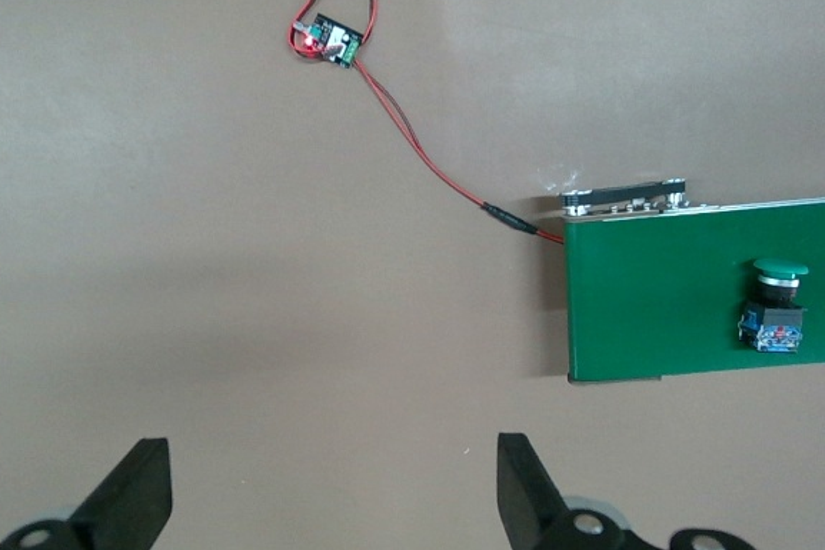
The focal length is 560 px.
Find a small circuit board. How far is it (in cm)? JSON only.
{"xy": [333, 39], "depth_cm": 52.7}
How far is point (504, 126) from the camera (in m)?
0.545
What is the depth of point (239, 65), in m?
0.545
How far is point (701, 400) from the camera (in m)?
0.582
